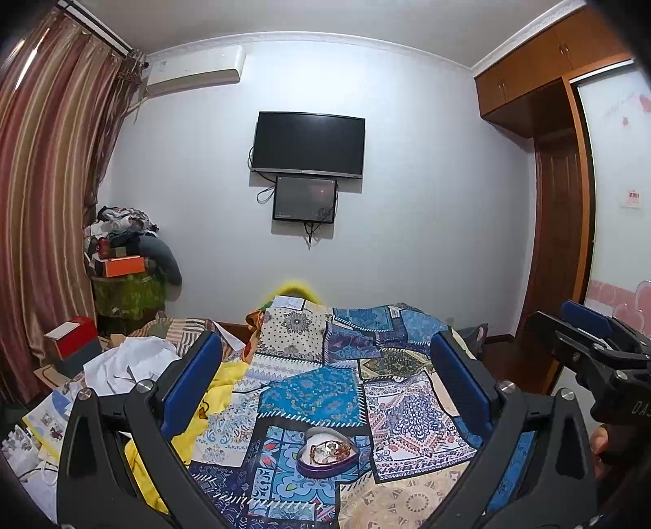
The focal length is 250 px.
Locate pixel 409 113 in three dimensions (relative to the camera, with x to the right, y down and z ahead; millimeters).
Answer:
(630, -1133, 1586)

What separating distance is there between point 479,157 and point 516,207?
1.941 feet

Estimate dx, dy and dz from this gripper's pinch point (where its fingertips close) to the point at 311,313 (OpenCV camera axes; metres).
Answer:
(-0.057, 0.158, 0.798)

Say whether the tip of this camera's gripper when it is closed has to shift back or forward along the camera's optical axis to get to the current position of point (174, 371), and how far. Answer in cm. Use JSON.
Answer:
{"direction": "back", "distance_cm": 5.0}

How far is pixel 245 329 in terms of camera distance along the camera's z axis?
1.098 m

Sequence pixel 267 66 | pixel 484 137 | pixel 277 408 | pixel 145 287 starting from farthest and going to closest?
pixel 484 137, pixel 267 66, pixel 145 287, pixel 277 408

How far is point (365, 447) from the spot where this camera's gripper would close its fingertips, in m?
0.377

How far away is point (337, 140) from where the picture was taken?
60.08 inches

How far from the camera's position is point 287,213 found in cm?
157.5

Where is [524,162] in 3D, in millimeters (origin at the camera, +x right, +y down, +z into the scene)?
(1903, -958, 1697)

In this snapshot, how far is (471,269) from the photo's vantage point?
1807 millimetres

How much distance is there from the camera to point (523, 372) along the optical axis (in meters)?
1.412

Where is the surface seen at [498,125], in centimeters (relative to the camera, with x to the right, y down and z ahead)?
(157.2, -124.9, 163.5)

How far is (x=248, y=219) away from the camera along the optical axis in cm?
163.5

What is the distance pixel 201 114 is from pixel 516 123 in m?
2.621

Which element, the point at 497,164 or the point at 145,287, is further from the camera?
the point at 497,164

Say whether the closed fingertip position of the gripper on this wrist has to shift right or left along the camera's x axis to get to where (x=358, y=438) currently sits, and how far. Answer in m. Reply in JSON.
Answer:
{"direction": "right", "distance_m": 0.059}

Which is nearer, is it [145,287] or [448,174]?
[145,287]

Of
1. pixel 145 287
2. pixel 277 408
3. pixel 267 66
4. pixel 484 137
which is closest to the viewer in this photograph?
pixel 277 408

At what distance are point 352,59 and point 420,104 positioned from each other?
2.134 feet

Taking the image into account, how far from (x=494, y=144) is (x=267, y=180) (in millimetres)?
1935

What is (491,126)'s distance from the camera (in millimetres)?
1633

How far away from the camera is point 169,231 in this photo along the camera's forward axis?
5.224 feet

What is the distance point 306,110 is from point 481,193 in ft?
4.929

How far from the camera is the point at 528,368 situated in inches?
57.20

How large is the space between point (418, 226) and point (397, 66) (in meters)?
1.353

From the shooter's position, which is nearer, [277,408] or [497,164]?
[277,408]
